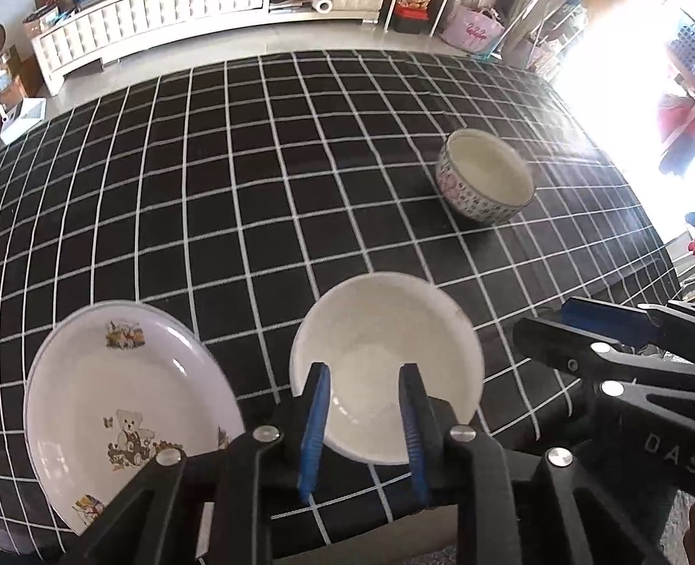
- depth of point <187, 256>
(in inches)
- 9.6 in.
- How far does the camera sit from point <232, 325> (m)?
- 0.230 m.
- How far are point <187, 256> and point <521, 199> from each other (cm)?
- 30.1 cm.
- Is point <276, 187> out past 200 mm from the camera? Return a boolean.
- True
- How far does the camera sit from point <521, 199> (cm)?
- 26.7 cm.
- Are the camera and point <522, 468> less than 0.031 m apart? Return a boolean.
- False
